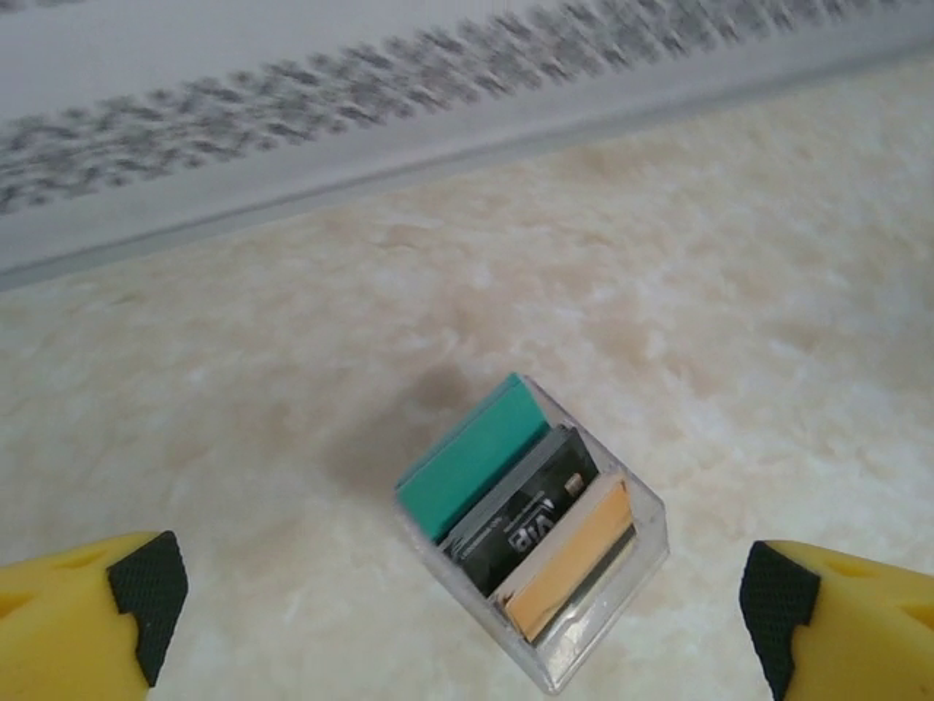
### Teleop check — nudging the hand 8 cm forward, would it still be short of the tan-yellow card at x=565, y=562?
yes

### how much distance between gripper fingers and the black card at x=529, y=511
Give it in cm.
20.3 cm

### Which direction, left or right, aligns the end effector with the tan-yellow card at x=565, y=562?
right

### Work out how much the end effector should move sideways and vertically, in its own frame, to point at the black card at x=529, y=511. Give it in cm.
right by 3.4 cm; down by 12.5 cm

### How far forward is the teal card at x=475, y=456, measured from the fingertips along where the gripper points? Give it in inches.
6.8 in

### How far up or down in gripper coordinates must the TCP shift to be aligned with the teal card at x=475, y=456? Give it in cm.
down by 10.3 cm

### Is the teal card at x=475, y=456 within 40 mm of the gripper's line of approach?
no

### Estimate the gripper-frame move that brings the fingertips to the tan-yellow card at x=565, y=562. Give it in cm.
right by 5.1 cm; down by 14.2 cm; forward by 13.8 cm

